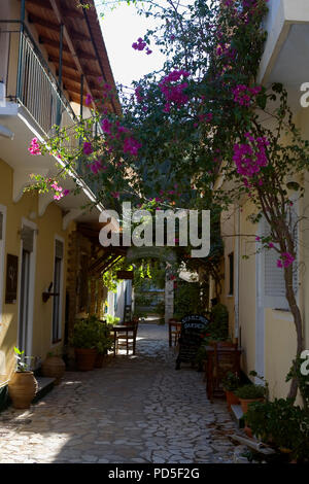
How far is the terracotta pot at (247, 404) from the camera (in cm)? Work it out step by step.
Edge pixels: (243, 412), (261, 398)
True size ≈ 24.3 cm
Size in the image = √((261 − 243)² + (412 − 398)²) = 23 px
Focal length ≈ 530 px
Distance = focal length × true size ÷ size in the image = 530 × 24.3 ÷ 23 = 560.0 cm
